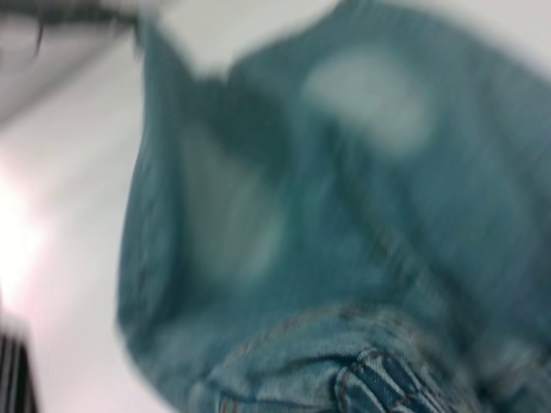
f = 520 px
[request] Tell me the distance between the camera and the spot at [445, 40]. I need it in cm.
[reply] 49.9
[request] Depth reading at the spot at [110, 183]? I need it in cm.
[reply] 59.2
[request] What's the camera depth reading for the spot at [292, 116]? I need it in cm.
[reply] 52.4
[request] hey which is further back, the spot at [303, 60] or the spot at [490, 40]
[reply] spot at [303, 60]
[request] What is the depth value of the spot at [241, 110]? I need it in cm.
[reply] 56.5
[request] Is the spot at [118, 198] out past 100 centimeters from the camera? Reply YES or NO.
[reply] NO
